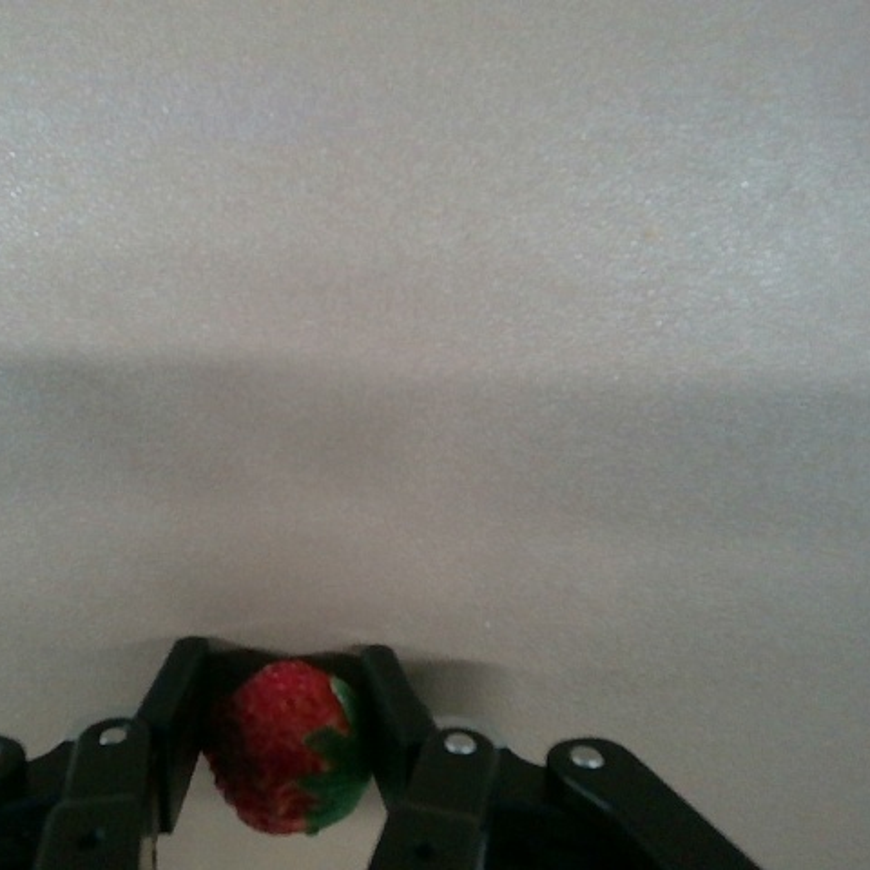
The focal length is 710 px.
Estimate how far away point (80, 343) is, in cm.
14.3
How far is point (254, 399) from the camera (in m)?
0.143
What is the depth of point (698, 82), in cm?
12.8
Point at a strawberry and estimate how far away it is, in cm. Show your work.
Pixel: (276, 744)
Edge pixels: (248, 678), (337, 822)
Size in pixels = √((337 − 248)² + (822 − 678)²) = 169 px
Actual size ≈ 3.3 cm
Distance from the camera = focal length × actual size / size in pixels = 710 × 3.3 / 169 = 13.9 cm
